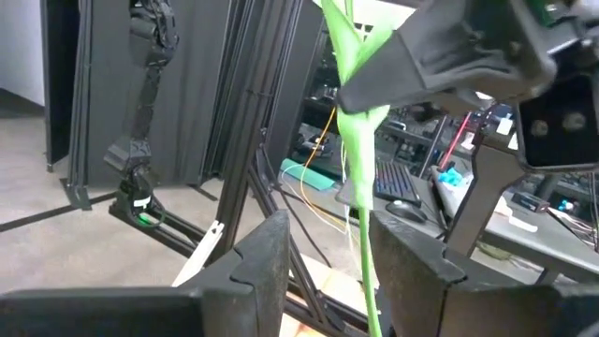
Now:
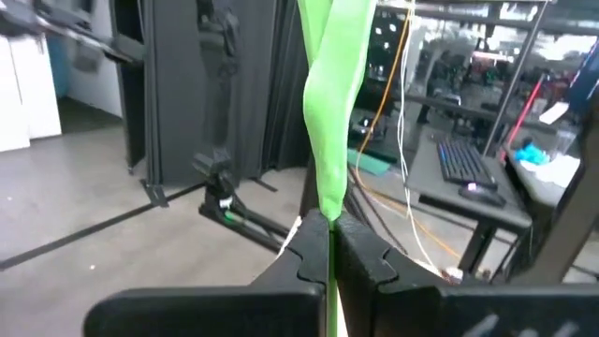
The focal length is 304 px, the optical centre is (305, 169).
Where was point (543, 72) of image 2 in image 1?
[473, 109]
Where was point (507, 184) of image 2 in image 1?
[431, 203]
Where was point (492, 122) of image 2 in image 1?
[429, 147]
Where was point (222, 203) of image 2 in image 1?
[136, 203]
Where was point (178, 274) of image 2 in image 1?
[92, 285]
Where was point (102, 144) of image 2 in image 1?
[17, 135]
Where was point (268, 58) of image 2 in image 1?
[218, 63]
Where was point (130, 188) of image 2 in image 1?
[47, 187]
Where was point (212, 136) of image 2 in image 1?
[132, 128]
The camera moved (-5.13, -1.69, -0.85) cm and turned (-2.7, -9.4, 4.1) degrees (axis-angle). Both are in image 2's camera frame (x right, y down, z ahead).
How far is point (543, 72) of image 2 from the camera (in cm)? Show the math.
Same point in image 1: (473, 109)
Lens distortion: small
Without the rotation = (473, 109) rotated by (2.7, 9.4, -4.1) degrees = (542, 71)
Parallax in x = 542 - 543 = -1 px, too small to triangulate
Depth ≈ 272.8 cm
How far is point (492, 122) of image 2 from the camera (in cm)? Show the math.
Same point in image 1: (429, 147)
Lens distortion: small
Without the rotation = (429, 147) rotated by (2.7, 9.4, -4.1) degrees = (490, 118)
Parallax in y = 118 - 122 = -4 px, too small to triangulate
Depth ≈ 302.2 cm
